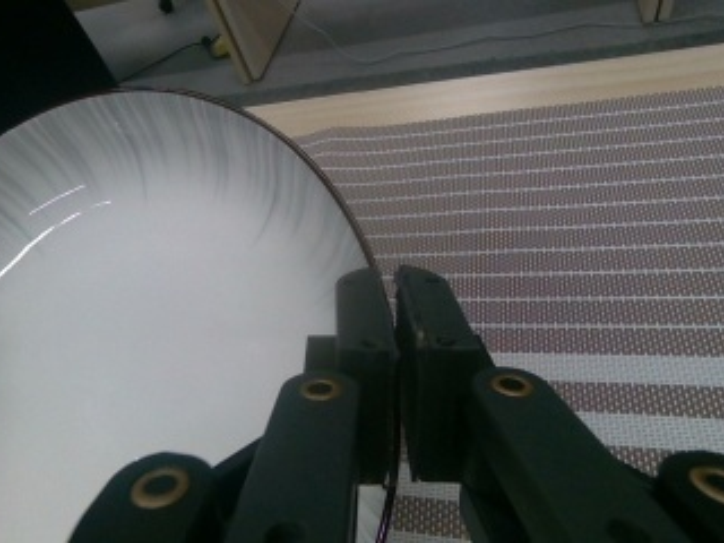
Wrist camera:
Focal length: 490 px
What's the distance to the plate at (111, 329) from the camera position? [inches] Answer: The plate at (111, 329) sits about 6.8 in away.
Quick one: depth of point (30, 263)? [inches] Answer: Depth: 6.9 in.
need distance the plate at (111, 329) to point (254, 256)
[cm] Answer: About 6.0 cm apart.
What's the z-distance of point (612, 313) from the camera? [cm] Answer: 20.0 cm, roughly.
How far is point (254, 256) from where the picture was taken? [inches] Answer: Depth: 6.4 in.
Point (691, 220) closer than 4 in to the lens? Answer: Nope.
